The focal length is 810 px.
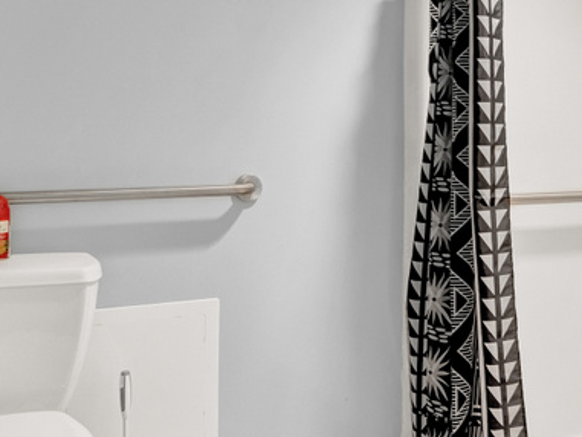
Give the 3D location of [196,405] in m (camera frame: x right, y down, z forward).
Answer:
(-0.24, 0.51, 2.39)

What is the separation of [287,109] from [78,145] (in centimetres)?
56

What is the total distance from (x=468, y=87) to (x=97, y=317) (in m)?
1.15

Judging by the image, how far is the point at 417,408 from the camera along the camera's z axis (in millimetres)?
2457

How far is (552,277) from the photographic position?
2684 millimetres

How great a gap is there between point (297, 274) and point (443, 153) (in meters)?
0.56

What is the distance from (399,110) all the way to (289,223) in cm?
49

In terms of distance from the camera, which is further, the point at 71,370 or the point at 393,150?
the point at 393,150

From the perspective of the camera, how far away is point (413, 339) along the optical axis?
2465 millimetres

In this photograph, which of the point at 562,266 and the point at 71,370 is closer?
the point at 71,370

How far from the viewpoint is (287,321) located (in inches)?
97.0

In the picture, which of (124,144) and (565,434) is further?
(565,434)

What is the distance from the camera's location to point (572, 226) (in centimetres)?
269

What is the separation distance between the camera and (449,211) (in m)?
2.25

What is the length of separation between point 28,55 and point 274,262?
84 centimetres

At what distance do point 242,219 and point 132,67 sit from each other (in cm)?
51

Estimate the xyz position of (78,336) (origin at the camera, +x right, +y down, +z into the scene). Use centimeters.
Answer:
(-47, 27, 206)

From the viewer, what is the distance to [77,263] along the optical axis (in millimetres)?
2070

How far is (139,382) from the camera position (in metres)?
2.33

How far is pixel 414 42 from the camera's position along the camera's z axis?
2.47 m

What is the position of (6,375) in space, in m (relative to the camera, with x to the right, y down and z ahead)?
(-0.61, 0.34, 2.03)
